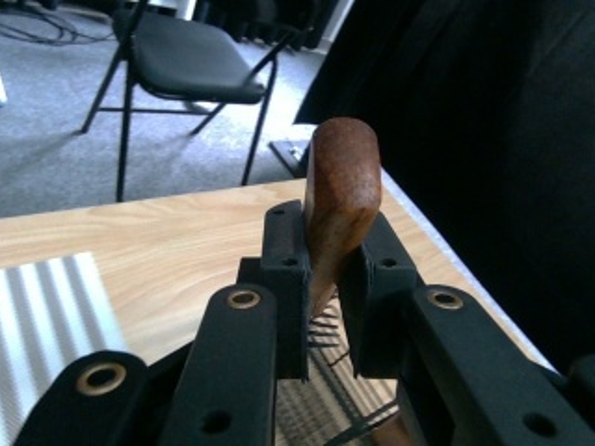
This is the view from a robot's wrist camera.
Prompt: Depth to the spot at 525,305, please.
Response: 1.32 m

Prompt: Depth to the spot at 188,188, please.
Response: 1.36 m

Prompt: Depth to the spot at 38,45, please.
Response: 1.54 m

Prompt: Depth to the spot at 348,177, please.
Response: 0.08 m

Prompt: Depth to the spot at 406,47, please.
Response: 1.47 m

